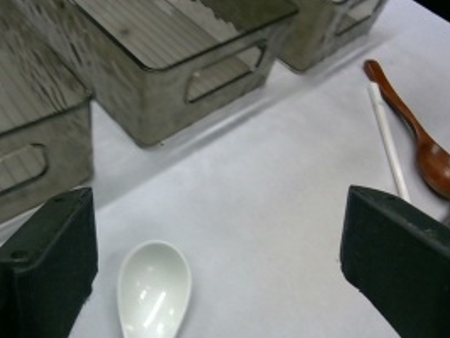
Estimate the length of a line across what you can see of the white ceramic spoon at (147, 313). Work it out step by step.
Physical size ≈ 3.8 cm
Opposite edges: (119, 313), (185, 313)
Size in the image = 185 − 119 = 66 px
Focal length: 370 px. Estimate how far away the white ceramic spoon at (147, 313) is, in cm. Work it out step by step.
Depth = focal length × physical size ÷ size in the image = 370 × 3.8 ÷ 66 = 21.3 cm
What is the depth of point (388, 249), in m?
0.082
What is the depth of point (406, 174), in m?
0.313
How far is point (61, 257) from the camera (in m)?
0.075
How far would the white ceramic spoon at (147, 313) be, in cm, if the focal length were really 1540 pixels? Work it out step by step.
Depth = focal length × physical size ÷ size in the image = 1540 × 3.8 ÷ 66 = 88.7 cm
